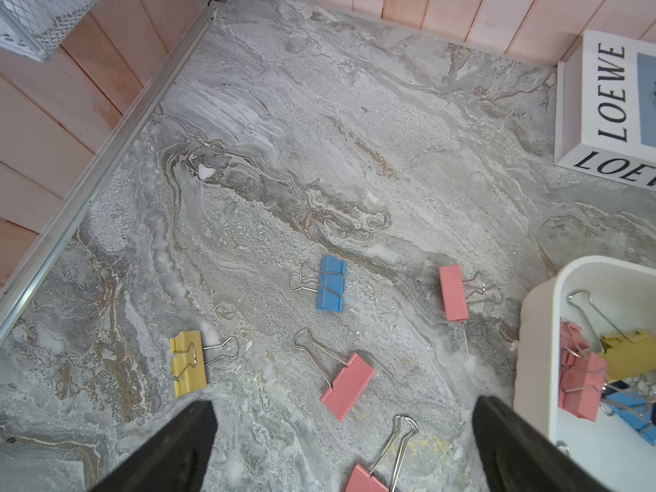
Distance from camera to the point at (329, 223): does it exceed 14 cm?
Yes
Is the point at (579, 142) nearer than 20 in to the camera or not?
Yes
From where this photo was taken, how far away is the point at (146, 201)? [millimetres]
About 327 mm
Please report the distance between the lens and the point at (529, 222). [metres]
About 0.301 m
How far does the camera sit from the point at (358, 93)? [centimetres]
About 36.7 cm
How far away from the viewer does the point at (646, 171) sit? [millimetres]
About 288 mm
